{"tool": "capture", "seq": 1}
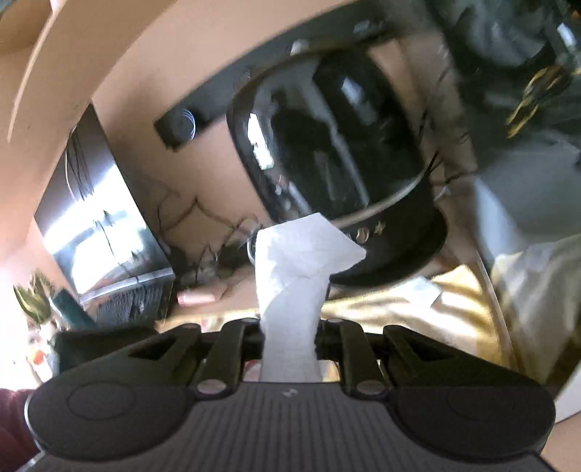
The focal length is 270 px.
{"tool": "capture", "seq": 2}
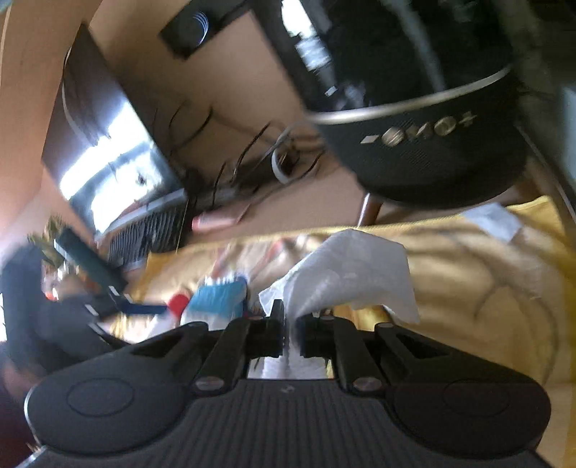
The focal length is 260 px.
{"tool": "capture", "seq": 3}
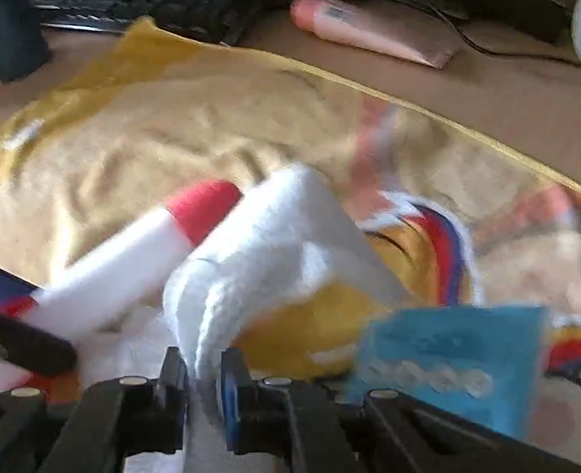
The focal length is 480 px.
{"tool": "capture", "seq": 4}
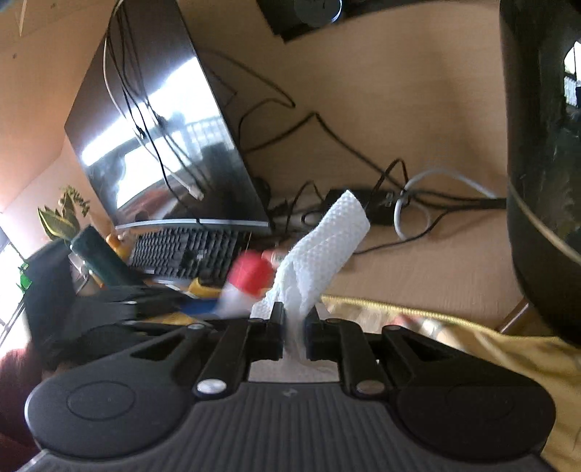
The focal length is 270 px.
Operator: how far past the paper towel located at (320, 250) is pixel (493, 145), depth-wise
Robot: About 0.130 meters.
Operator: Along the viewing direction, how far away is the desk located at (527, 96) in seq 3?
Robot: It's roughly 0.279 meters from the lens.
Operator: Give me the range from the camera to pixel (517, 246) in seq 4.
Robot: 0.169 meters, roughly.
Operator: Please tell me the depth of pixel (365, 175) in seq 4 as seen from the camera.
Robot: Its depth is about 0.401 meters.
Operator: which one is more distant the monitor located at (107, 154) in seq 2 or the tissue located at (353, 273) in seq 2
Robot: The monitor, I'd say.
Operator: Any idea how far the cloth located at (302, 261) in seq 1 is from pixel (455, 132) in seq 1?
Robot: Straight line: 0.317 meters.
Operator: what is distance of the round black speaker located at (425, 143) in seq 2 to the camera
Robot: The camera is 0.145 meters from the round black speaker located at (425, 143) in seq 2.
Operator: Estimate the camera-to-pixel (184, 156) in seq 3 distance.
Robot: Approximately 0.279 meters.
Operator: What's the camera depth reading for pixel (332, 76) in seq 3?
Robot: Roughly 0.312 meters from the viewpoint.
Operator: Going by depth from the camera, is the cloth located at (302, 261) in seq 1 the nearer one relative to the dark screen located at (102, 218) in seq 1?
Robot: Yep
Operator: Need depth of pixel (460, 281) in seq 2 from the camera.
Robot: The camera is 0.181 meters from pixel (460, 281) in seq 2.
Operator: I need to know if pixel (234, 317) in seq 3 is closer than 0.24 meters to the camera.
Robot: Yep
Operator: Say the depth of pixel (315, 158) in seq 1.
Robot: 0.247 meters from the camera.
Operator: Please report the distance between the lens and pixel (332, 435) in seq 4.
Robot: The camera is 0.039 meters from pixel (332, 435) in seq 4.
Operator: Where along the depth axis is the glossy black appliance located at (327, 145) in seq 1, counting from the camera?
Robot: That's 0.238 meters.
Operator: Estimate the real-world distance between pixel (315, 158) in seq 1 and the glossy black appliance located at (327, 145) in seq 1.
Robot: It comes to 0.017 meters.
